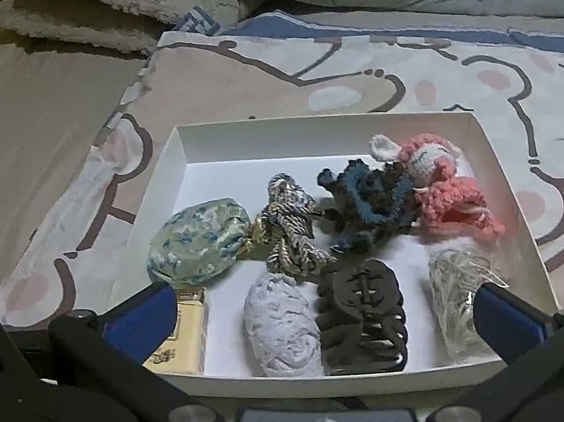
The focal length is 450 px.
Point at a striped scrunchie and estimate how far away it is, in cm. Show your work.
Position in the image: (290, 224)
Opposite edges: (267, 191), (314, 275)
Span in pixels = sqrt((314 - 267)**2 + (275 - 191)**2) = 96 px
Actual span ~ 8.0 cm
Depth = focal length * actual span / span in pixels = 450 * 8.0 / 96 = 37.5 cm
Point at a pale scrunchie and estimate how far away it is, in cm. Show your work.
Position in the image: (281, 324)
Opposite edges: (244, 328), (315, 321)
Span in pixels = sqrt((315 - 244)**2 + (328 - 321)**2) = 71 px
Actual span ~ 4.9 cm
Depth = focal length * actual span / span in pixels = 450 * 4.9 / 71 = 31.1 cm
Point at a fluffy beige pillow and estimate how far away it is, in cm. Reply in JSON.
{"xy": [109, 1], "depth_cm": 62.7}
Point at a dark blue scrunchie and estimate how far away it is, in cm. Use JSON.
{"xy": [369, 200], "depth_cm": 36.2}
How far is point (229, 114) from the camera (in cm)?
53.5
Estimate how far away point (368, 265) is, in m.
0.32
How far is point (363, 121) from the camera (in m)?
0.45
